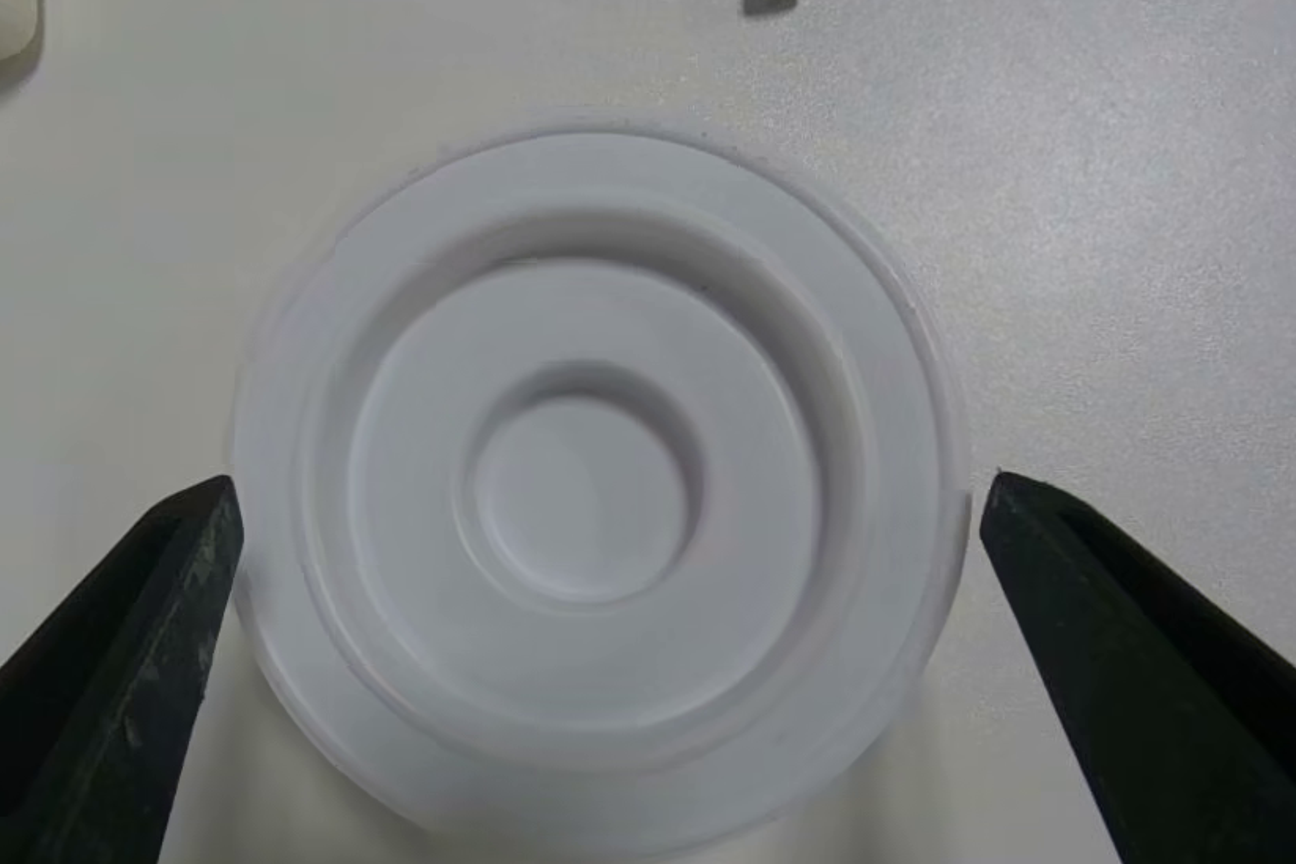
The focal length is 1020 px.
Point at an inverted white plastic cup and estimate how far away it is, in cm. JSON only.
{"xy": [599, 498], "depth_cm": 15.7}
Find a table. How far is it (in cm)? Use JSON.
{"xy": [1262, 197], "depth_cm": 15.4}
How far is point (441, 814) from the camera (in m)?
0.14
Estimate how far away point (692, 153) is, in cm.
13.6
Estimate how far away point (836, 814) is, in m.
0.17
